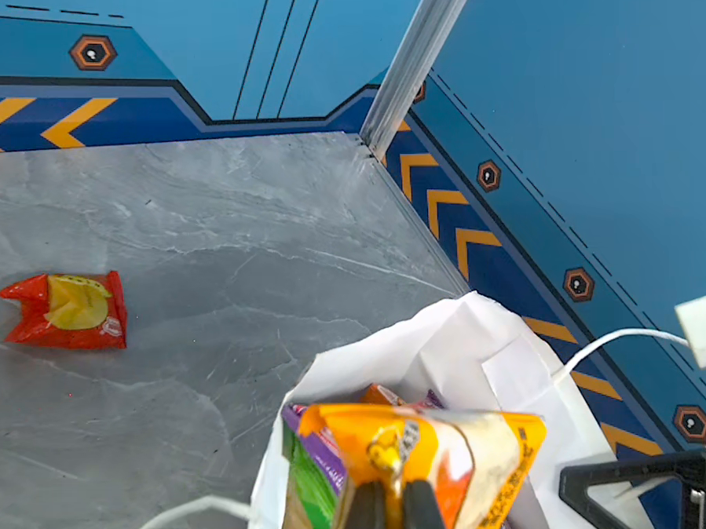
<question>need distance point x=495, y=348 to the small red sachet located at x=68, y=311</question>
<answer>Approx. 36.9 cm</answer>
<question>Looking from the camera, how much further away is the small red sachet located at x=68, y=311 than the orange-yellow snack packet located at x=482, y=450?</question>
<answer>Approx. 37.2 cm</answer>
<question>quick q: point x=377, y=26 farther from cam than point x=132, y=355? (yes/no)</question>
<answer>Yes</answer>
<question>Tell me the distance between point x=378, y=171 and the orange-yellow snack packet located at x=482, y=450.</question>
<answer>Approx. 76.8 cm</answer>
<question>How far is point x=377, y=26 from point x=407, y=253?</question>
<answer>Approx. 32.2 cm</answer>
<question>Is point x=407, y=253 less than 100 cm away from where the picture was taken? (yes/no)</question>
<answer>Yes</answer>
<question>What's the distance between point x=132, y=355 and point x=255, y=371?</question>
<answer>Approx. 11.6 cm</answer>
